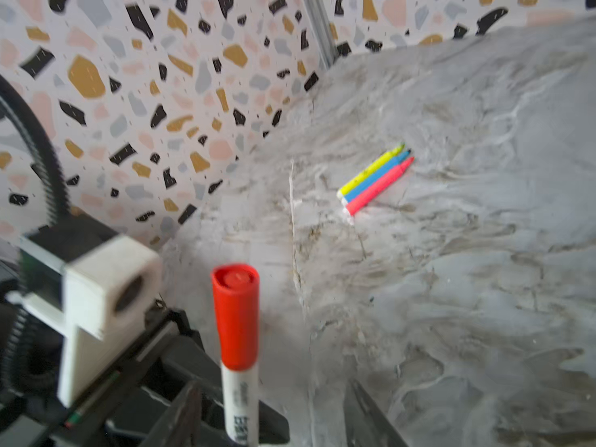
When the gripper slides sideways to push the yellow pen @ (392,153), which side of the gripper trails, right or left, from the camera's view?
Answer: left
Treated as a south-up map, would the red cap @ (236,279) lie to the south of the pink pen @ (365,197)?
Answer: no
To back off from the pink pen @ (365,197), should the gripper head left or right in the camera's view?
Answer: left
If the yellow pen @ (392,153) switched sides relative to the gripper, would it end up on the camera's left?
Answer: yes
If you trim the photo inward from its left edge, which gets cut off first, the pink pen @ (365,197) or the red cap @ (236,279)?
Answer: the red cap
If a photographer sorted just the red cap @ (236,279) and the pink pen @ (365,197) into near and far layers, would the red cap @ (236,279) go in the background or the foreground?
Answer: the foreground
